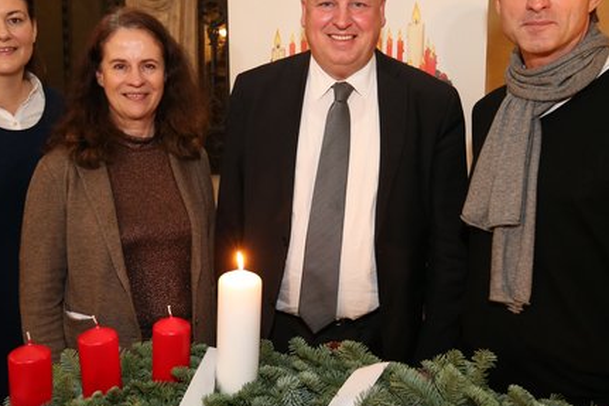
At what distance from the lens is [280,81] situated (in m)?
1.76

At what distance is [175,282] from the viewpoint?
5.45 ft

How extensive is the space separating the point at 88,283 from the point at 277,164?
1.92 ft

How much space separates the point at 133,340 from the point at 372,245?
2.22 feet

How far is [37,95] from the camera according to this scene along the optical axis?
6.13ft

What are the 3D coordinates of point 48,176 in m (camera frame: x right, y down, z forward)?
(-0.67, -0.07, 1.58)

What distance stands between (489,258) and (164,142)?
93 centimetres

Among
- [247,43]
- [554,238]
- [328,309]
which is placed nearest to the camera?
[554,238]

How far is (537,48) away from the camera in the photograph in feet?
4.54

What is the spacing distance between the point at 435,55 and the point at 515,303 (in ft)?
4.24

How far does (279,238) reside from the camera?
1.69 m

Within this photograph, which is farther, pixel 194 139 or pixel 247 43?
pixel 247 43

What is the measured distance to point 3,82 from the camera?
5.84 feet

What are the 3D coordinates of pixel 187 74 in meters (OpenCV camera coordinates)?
(-0.35, -0.39, 1.82)

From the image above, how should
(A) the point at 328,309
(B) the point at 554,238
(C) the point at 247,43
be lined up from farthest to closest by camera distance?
(C) the point at 247,43 > (A) the point at 328,309 > (B) the point at 554,238

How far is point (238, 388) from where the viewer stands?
2.84ft

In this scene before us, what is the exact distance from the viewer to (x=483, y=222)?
4.92 feet

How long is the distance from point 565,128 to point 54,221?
1.26 metres

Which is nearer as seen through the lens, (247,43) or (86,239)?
(86,239)

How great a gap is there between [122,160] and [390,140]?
2.41 ft

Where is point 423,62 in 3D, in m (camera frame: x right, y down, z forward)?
(0.48, -0.57, 2.48)

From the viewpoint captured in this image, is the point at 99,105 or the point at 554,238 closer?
the point at 554,238

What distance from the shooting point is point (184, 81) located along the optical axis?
1807 millimetres
